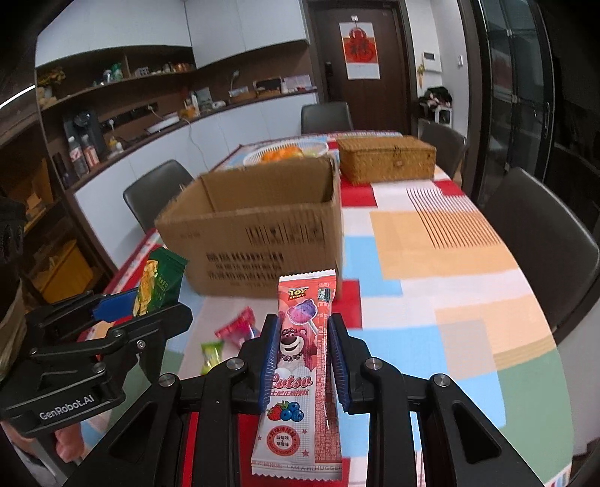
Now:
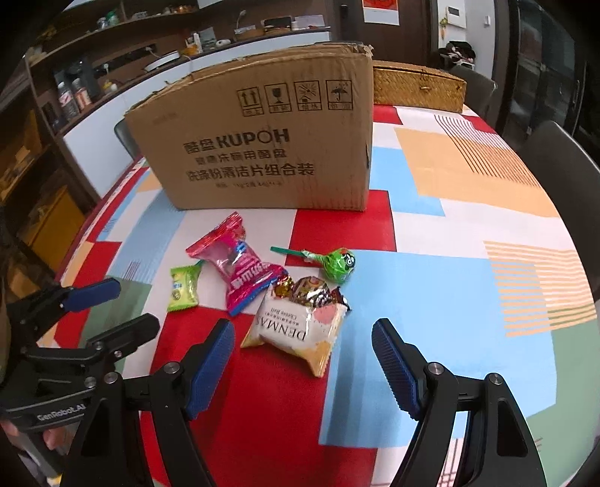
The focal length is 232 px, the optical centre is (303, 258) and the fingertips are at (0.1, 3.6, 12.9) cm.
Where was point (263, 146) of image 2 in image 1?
[265, 262]
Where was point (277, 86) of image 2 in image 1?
[272, 226]
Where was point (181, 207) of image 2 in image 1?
[201, 293]
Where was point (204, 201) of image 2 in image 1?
[221, 292]
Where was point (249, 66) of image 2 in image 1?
[254, 214]
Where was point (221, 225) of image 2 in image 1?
[239, 315]
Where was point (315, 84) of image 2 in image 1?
[298, 227]
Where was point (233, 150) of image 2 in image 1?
[243, 262]
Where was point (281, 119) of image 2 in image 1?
[276, 247]
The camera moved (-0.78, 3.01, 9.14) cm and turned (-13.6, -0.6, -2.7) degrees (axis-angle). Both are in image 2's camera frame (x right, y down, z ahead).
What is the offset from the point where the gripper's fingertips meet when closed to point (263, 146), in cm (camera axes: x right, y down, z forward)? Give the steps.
Same point in image 1: (265, 262)
Lens distortion: too large to triangulate
Estimated depth ≈ 16.9 cm
Right of the camera ≈ -3.3 cm
Down from the camera ≈ -9.0 cm
From the fingertips = (right, down, depth) - fingertips = (-3.3, -9.0, 16.9) - (0.1, 3.6, 12.9) = (-3.4, -12.6, 4.0) cm
Between the fingers? no
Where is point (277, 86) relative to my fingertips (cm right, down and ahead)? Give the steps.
Same point in image 1: (272, 226)
Lens distortion: too large to triangulate
Estimated depth ≈ 12.3 cm
Right of the camera ≈ -1.8 cm
Down from the camera ≈ -11.5 cm
From the fingertips = (right, down, depth) - fingertips = (-1.8, -11.5, 12.3) - (0.1, 3.6, 12.9) = (-1.9, -15.1, -0.6) cm
Between the fingers? no
